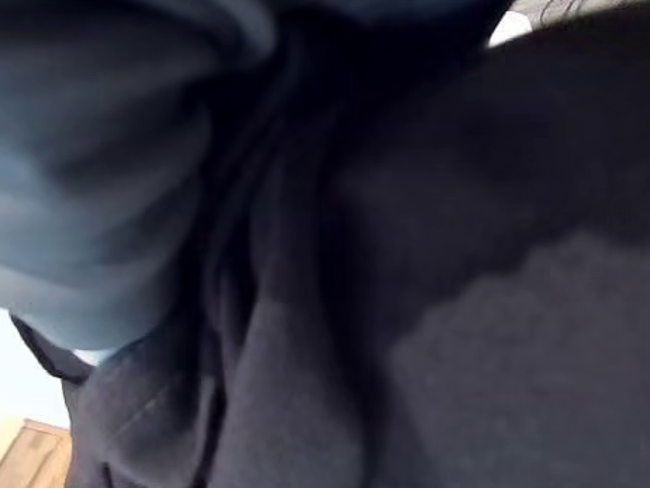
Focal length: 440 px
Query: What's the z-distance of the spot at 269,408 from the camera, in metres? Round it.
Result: 0.06 metres
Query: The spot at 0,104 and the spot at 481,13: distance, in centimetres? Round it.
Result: 7 centimetres
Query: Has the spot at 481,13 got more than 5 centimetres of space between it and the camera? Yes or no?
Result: yes
